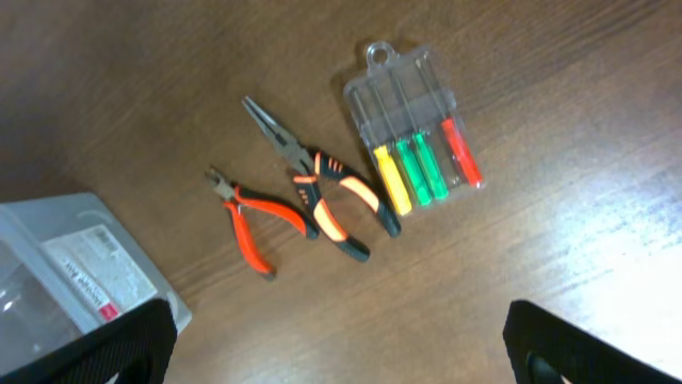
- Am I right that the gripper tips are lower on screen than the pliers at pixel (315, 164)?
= yes
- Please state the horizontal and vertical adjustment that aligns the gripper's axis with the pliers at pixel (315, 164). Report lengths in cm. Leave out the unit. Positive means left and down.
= (+1.9, +2.6)
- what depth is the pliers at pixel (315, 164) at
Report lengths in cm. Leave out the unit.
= 27.9
